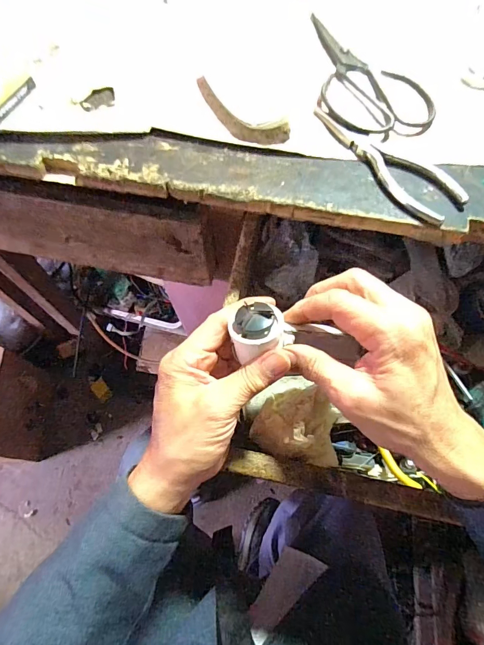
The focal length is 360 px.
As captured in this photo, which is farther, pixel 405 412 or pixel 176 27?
pixel 176 27

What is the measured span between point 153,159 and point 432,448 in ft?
1.015

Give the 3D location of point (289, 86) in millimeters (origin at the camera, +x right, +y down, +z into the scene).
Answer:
(45, -225, 349)

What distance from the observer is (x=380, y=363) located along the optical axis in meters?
0.225

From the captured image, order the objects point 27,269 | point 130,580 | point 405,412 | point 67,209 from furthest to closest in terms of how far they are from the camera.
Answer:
1. point 27,269
2. point 67,209
3. point 130,580
4. point 405,412

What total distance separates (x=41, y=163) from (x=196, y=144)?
0.452ft

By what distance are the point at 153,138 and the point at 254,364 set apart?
0.227 meters

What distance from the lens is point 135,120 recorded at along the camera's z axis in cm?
33.3

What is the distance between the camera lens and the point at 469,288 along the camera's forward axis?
420mm

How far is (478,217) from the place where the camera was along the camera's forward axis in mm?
290

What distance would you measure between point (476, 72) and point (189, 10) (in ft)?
1.017

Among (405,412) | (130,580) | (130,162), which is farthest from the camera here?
(130,162)

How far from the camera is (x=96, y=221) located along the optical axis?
0.404 m

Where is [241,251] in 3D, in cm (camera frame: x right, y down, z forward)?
(-0.1, -7.5, 38.5)

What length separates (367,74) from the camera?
1.160ft

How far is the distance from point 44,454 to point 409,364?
106.7cm

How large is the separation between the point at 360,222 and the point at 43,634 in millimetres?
365

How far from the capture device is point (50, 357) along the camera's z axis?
1.061 metres

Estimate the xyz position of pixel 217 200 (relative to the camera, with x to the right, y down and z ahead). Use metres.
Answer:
(-0.021, -0.105, 0.315)

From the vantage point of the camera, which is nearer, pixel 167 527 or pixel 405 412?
pixel 405 412

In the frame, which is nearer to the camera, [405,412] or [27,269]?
[405,412]

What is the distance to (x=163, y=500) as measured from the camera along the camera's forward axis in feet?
0.807

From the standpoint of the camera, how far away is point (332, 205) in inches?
11.67
